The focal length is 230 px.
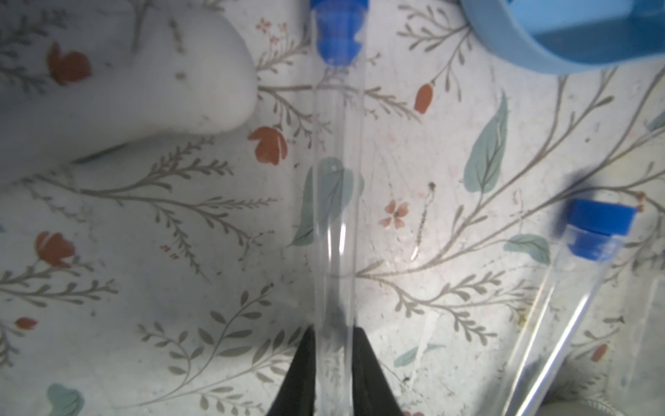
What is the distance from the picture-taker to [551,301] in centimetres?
10.5

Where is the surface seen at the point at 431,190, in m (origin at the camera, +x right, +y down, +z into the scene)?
(0.036, -0.006, 0.086)

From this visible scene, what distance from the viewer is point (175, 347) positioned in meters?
0.091

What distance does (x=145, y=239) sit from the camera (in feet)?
0.260

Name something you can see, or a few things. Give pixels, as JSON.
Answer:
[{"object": "test tube", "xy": [338, 180]}]

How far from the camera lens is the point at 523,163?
0.087m

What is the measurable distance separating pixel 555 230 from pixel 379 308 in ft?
0.257

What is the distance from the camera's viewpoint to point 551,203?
93mm

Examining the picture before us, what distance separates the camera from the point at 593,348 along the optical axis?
11.7cm

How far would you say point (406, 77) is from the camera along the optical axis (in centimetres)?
7.5

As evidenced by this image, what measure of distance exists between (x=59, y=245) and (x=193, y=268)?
4.1 centimetres

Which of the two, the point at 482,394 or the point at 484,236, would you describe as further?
the point at 482,394

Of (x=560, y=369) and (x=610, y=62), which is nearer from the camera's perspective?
(x=610, y=62)

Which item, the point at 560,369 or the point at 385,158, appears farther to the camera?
the point at 560,369

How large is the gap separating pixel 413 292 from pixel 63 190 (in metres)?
0.125

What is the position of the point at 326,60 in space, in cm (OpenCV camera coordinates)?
(-0.2, -4.2, 7.1)

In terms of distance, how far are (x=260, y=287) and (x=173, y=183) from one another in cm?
4.5

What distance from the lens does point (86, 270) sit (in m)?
0.080
